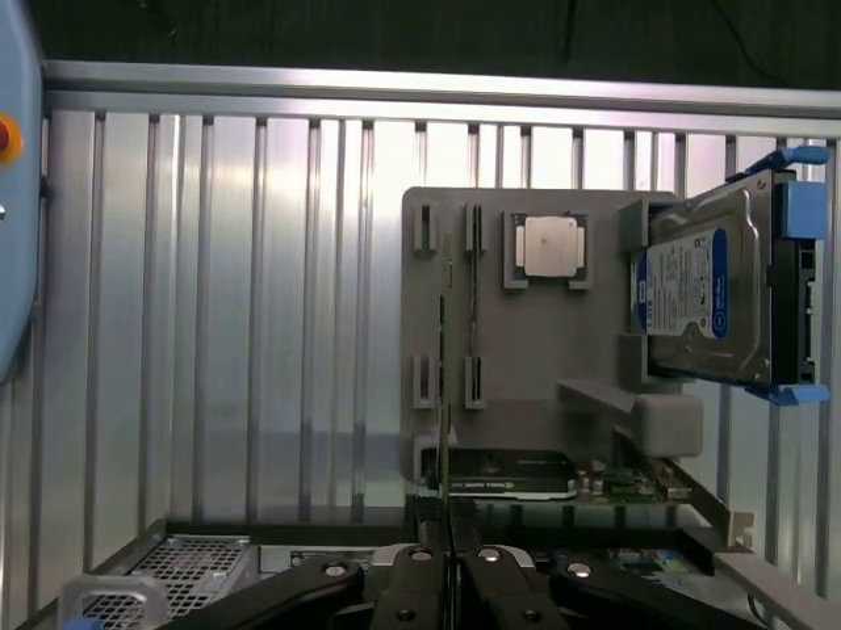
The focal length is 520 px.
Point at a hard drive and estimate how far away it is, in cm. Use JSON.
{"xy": [719, 282], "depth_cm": 27.3}
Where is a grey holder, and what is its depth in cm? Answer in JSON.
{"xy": [145, 589], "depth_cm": 24.7}
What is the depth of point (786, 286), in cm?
23.8
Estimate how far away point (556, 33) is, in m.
1.261
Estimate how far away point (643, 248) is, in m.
0.358
